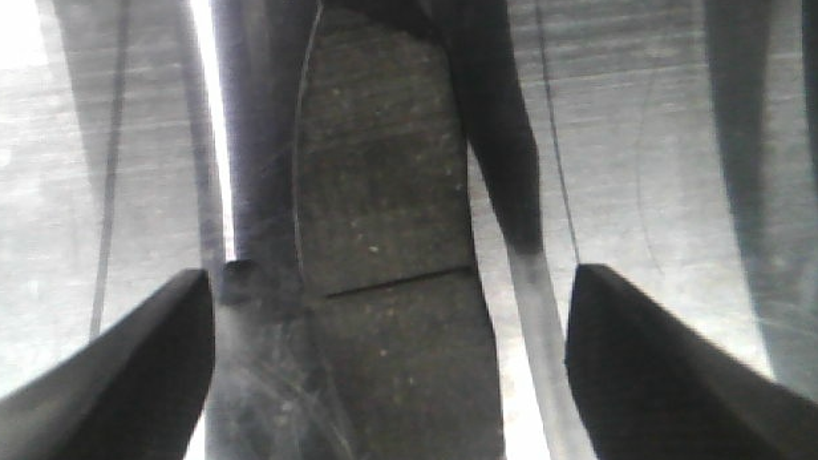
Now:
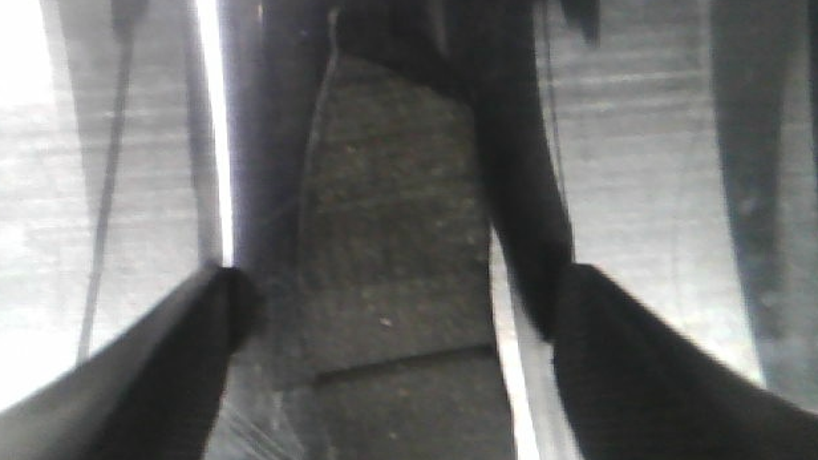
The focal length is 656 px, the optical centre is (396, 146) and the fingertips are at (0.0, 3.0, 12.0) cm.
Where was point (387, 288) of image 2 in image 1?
[374, 218]
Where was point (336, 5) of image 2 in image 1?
out of view
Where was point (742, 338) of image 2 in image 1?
[706, 259]
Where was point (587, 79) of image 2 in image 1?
[552, 23]
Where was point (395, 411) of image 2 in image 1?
[384, 330]
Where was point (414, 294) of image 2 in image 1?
[399, 222]
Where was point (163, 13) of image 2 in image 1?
out of view
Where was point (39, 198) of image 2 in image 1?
[52, 152]
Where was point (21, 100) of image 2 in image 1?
[33, 61]
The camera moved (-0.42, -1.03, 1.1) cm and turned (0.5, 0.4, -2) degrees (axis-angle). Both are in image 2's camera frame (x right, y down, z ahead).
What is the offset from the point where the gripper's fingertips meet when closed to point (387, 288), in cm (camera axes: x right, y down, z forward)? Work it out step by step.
Same point in image 1: (374, 218)
Lens distortion: small
Without the rotation = (374, 218) rotated by (-0.5, -0.4, 2) degrees = (367, 223)
Shift in y = 223 - 288 = -65 px
Pixels from centre = 223 - 146 = 77 px
Depth = (focal length · move down - pixels from centre · move ahead) / shift = (656 · (-1.03) - 77 · 1.1) / (-65) = (-675.68 - 84.7) / (-65) = -760.38 / (-65) = 11.7 cm
Right of the camera = (x - centre x) · depth / focal length = (387 - 396) · 11.7 / 656 = -0.2 cm
Down from the camera = (y - centre y) · depth / focal length = (288 - 146) · 11.7 / 656 = 2.5 cm
Offset = (right, down, depth) - fingertips = (-0.2, 2.5, 11.7) - (0.0, 3.0, 12.0) = (-0.2, -0.5, -0.3) cm
Would closing now pinch that exact spot? yes
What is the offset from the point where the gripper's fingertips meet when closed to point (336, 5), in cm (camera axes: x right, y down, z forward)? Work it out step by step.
Same point in image 1: out of view, so can't triangulate
Depth ≈ 11.8 cm
Right of the camera = (x - centre x) · depth / focal length = (336 - 396) · 11.8 / 656 = -1.1 cm
Down from the camera = (y - centre y) · depth / focal length = (5 - 146) · 11.8 / 656 = -2.5 cm
Offset = (right, down, depth) - fingertips = (-1.1, -2.5, 11.8) - (0.0, 3.0, 12.0) = (-1.1, -5.5, -0.2) cm
Would closing now pinch that exact spot? no
